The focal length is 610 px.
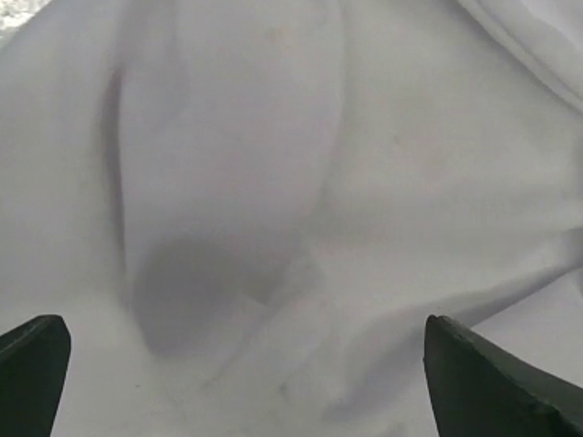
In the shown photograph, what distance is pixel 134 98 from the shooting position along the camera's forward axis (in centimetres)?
20.7

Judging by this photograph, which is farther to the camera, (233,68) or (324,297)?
(324,297)

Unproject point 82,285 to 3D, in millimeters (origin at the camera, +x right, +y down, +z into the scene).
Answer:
(-76, 24, 220)

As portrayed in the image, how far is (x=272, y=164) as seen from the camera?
21.8 cm

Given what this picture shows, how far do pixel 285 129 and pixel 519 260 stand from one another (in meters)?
0.11

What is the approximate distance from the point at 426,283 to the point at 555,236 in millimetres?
55

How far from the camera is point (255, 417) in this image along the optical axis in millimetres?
243

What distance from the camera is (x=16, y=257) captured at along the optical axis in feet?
0.70

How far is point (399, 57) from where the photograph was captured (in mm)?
218

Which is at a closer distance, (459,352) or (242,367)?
(459,352)

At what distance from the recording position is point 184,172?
213 mm

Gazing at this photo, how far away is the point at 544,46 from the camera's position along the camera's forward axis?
224 mm

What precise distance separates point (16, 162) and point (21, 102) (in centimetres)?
2.0

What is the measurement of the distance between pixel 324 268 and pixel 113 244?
0.08 meters

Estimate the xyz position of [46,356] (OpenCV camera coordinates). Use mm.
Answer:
(-53, 30, 131)

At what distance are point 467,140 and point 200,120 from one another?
0.10m

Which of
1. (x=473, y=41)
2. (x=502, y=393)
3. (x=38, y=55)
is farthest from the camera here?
(x=473, y=41)

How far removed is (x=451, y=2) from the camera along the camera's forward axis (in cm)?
21.7

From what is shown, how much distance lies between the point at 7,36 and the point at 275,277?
4.86 inches

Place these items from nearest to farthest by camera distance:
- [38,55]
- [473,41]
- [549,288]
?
1. [38,55]
2. [473,41]
3. [549,288]

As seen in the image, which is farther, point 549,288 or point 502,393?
point 549,288

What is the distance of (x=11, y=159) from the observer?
8.12 inches

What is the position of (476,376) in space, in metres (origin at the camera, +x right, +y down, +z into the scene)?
(0.033, 0.029, 0.111)
